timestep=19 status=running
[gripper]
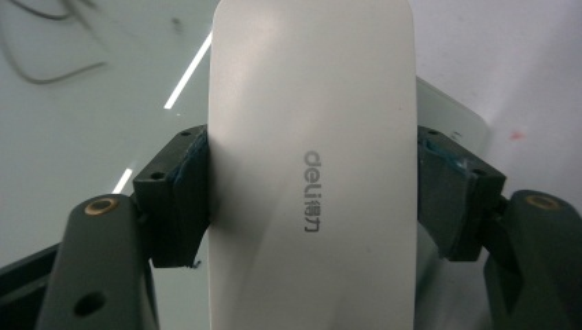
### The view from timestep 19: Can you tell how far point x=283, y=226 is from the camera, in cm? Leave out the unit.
8.7

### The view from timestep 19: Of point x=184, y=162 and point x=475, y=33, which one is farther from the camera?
point x=475, y=33

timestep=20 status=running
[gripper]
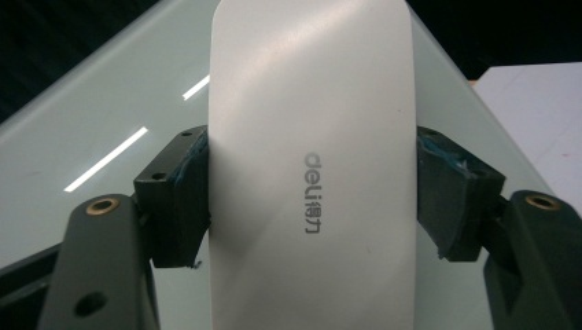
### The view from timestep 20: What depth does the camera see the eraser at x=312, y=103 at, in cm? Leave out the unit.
9.1

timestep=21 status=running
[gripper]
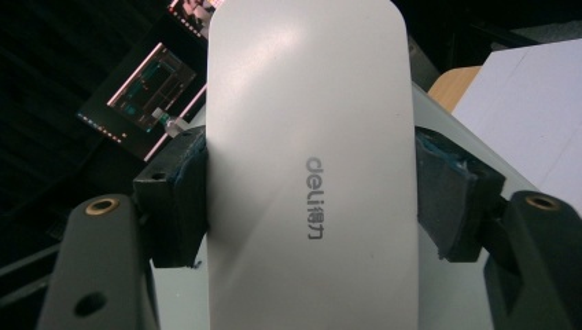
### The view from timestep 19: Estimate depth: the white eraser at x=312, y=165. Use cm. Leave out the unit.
8.6

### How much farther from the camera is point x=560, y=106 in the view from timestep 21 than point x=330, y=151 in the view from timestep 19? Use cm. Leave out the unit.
22.8

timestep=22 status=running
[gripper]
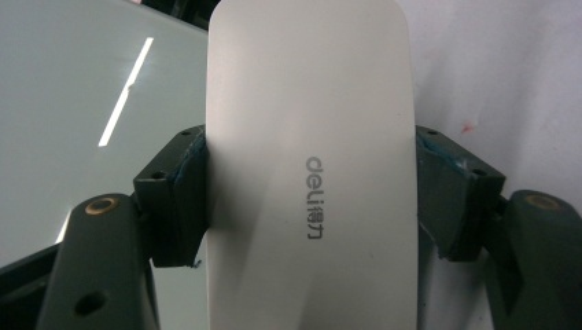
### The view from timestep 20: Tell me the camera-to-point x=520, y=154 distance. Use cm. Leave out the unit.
31.0

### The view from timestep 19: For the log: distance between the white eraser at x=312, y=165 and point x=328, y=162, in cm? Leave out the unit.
0.5

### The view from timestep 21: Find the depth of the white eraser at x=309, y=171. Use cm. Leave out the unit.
8.8

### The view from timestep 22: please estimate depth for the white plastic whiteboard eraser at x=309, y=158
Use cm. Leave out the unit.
8.8

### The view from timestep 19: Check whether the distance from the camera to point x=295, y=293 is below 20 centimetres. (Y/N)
Y.

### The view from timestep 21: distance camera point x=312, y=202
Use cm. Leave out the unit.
8.8

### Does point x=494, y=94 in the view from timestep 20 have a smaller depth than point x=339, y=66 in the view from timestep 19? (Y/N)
N.

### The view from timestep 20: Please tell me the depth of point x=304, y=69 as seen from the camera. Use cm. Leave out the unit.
9.2

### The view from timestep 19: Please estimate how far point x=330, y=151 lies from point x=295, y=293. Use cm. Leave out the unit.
4.3

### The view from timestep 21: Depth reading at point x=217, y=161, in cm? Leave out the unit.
9.0

